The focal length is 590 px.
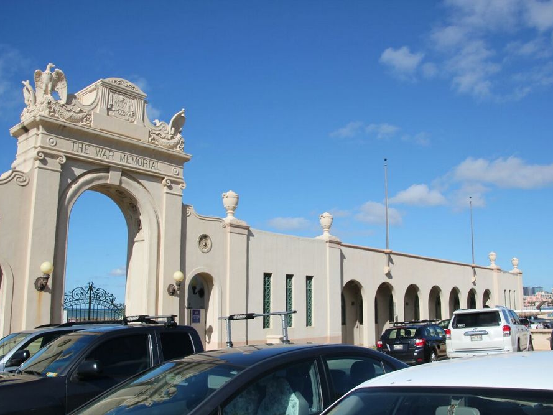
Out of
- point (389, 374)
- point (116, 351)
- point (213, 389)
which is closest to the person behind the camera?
point (389, 374)

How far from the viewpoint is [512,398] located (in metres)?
2.80

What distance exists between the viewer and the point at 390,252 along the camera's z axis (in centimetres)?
2895

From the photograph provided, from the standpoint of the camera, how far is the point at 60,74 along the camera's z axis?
16256 mm

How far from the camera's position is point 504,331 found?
1533cm

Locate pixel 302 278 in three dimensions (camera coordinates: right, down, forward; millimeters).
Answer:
(1041, 2829, 23423)

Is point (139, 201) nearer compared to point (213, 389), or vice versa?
point (213, 389)

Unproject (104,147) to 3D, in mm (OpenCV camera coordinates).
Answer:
(-4961, -1736, 16898)

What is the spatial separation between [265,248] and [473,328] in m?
8.58

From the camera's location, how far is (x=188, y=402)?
4.45 metres

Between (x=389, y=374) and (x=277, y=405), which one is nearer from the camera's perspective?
(x=389, y=374)

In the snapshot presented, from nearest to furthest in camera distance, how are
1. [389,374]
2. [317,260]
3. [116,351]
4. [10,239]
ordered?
[389,374], [116,351], [10,239], [317,260]

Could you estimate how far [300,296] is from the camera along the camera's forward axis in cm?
2328

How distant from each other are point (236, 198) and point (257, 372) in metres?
16.4

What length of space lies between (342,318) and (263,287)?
8.37m

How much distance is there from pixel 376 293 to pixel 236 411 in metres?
25.6

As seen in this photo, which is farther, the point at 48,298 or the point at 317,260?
the point at 317,260

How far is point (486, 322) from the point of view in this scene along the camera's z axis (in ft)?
51.7

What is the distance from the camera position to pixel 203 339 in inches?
762

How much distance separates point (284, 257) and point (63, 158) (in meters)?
9.69

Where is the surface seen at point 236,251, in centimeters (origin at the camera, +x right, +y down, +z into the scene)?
(-139, 154, 2047)

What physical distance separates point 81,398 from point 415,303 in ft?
95.8

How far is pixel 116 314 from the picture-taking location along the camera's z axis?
18398 mm
